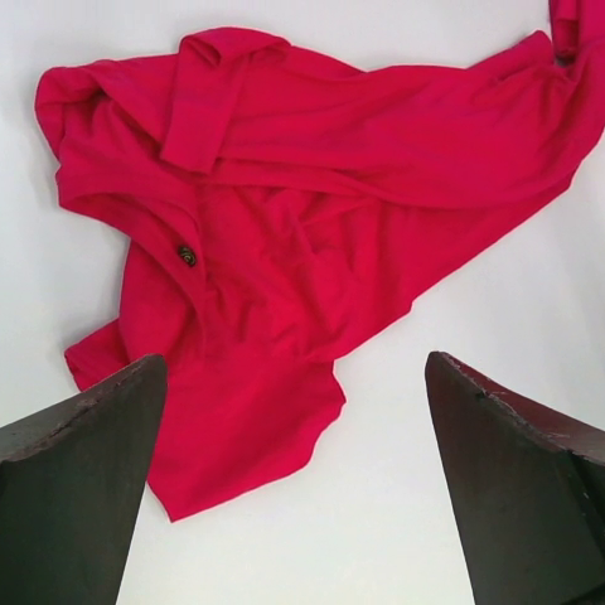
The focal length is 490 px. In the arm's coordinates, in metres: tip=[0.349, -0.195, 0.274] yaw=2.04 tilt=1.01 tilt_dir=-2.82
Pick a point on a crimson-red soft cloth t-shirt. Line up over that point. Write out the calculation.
Crimson-red soft cloth t-shirt: pixel (291, 189)
Spot straight below the gripper: (226, 362)
Gap right in the image ≈ 0.053 m
Gap up in the image ≈ 0.144 m
Image right, in the arm's axes = (cos(yaw), sin(yaw)) = (cos(2.04), sin(2.04)) = (-0.452, 0.892)
Image up, in the arm's axes = (-sin(yaw), cos(yaw)) = (-0.892, -0.452)
Move = gap right × image right + gap up × image up = 0.053 × (-0.452, 0.892) + 0.144 × (-0.892, -0.452) = (-0.152, -0.018) m
Target = tip + move = (0.349, -0.195) + (-0.152, -0.018) = (0.197, -0.213) m
Length of the move = √((-0.152)² + (-0.018)²) = 0.153 m
Already lined up (within 0.02 m)? 0.153 ≥ 0.02, so no
